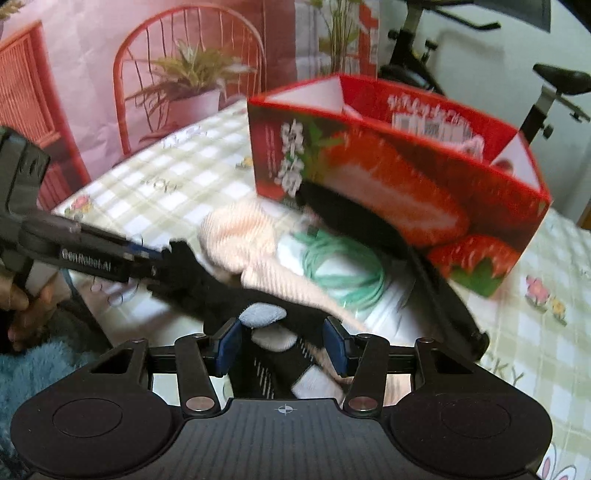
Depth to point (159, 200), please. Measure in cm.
36.0 centimetres

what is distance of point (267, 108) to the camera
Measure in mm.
262 millimetres

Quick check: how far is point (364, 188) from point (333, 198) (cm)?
3.7 centimetres

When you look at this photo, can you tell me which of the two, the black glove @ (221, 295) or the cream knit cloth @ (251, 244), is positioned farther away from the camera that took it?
the cream knit cloth

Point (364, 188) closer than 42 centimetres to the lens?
yes

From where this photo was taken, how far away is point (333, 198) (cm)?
24.4 centimetres

